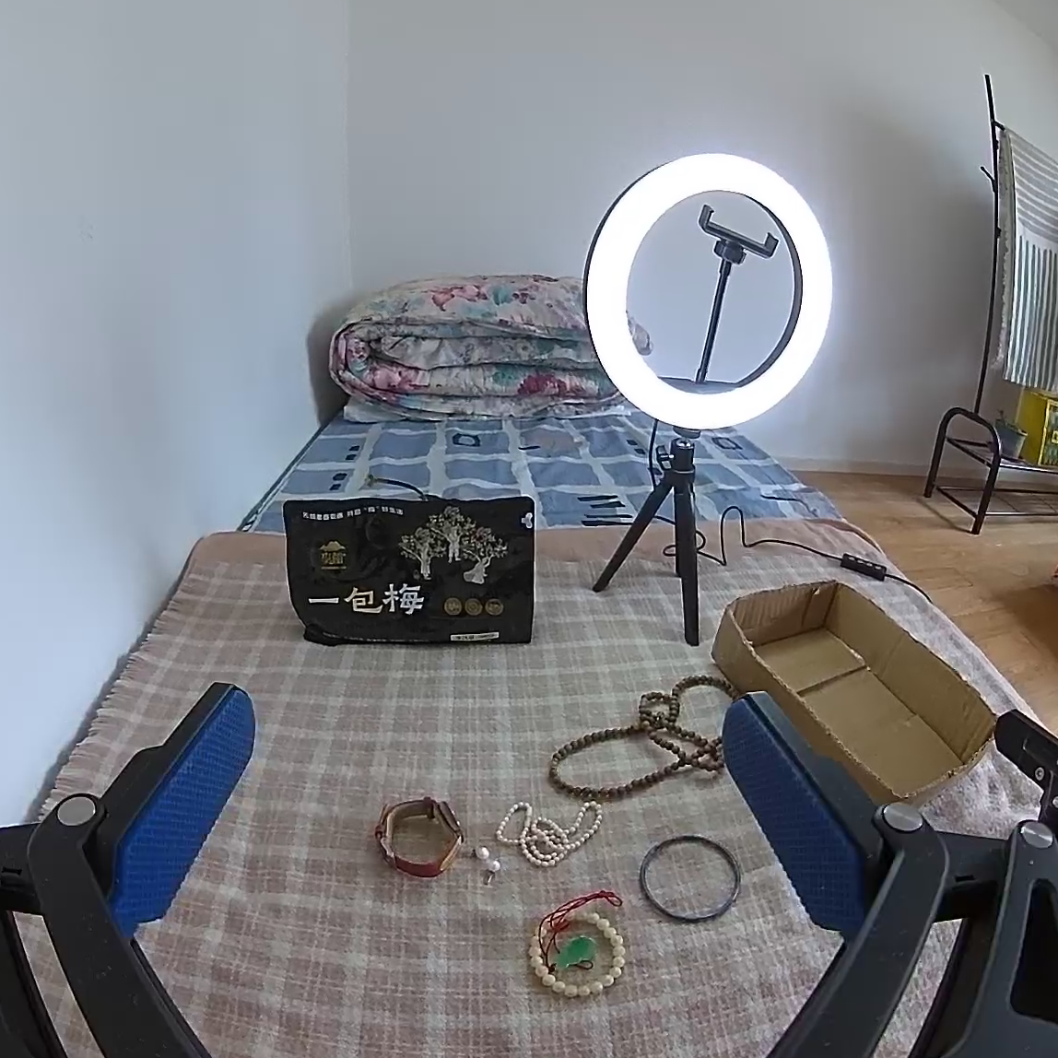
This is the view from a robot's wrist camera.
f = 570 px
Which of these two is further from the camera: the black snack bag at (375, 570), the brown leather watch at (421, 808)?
the black snack bag
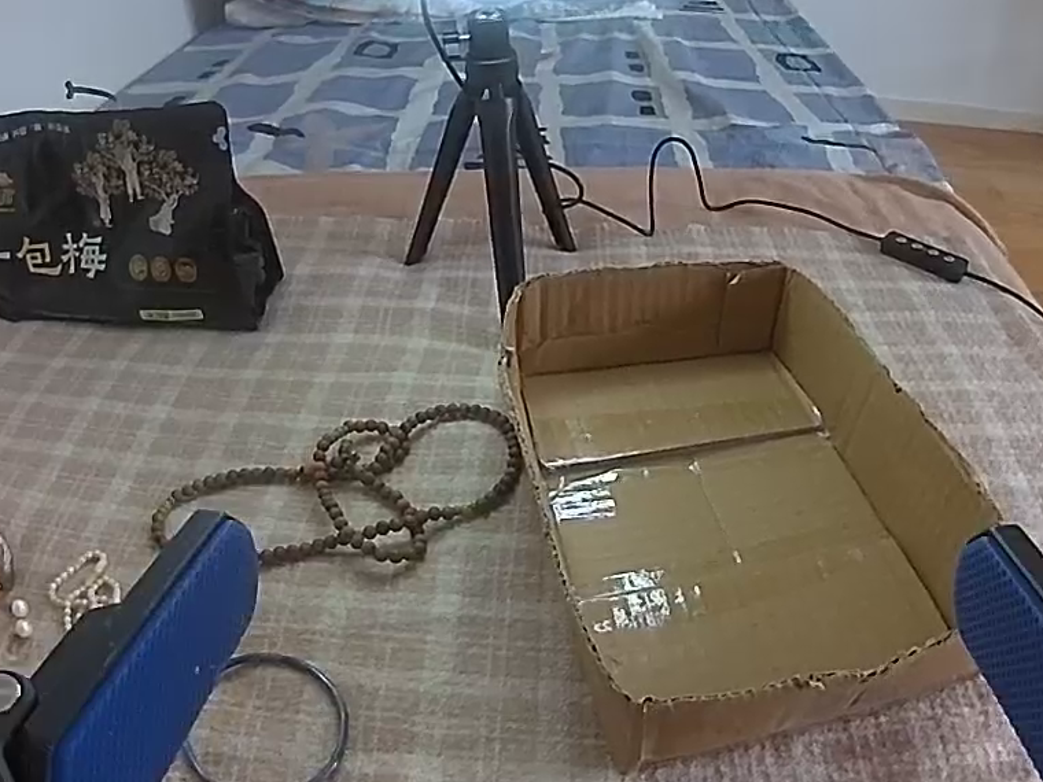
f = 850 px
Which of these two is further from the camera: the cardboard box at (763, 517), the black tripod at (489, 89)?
the black tripod
